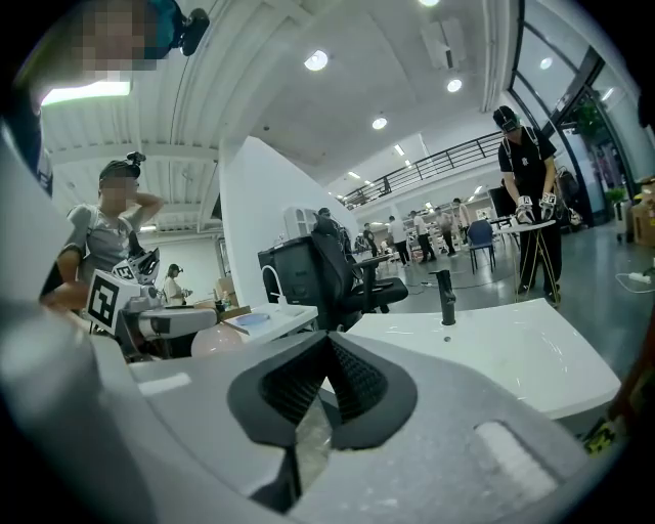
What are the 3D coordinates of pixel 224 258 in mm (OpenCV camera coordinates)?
(-2008, 13, 2676)

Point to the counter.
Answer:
[512, 353]

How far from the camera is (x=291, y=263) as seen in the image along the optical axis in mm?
1412

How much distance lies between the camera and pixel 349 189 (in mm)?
6909

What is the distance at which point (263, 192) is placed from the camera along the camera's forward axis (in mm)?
2492

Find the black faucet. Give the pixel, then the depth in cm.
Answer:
(446, 297), 35.2 cm

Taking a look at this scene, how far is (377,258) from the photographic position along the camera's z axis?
90.7cm

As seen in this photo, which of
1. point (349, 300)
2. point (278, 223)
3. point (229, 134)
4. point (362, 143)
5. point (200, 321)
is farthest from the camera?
point (362, 143)

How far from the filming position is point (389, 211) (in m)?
5.38

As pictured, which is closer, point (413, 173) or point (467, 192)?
point (467, 192)

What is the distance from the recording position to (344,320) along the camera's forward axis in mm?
1434

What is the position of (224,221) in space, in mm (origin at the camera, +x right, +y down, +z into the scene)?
(-1023, -358, 1343)

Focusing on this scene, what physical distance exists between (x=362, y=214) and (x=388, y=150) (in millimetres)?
2837

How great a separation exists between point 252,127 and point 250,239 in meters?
1.22

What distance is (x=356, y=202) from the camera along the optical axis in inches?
252.54

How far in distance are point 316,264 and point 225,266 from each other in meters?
2.25

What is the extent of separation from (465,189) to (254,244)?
18.556 feet

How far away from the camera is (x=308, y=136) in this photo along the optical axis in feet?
15.10

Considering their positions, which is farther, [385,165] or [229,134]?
[385,165]
